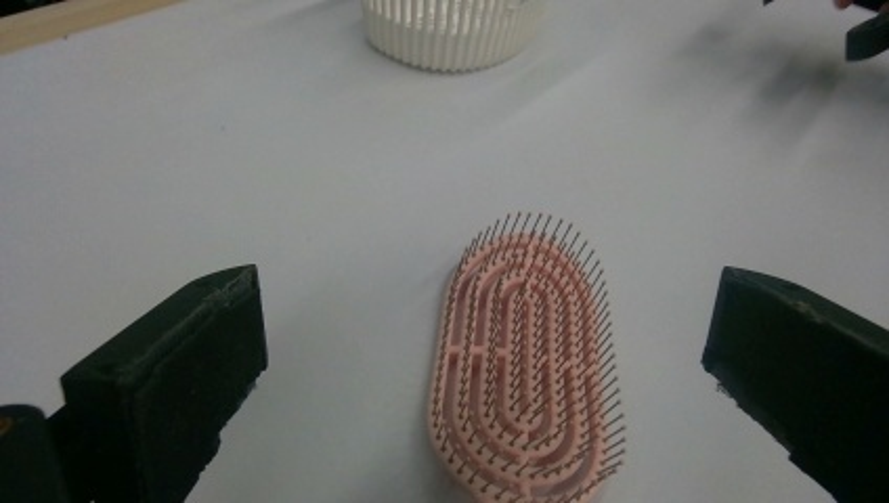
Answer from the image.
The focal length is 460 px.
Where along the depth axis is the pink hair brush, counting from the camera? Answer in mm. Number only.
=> 182
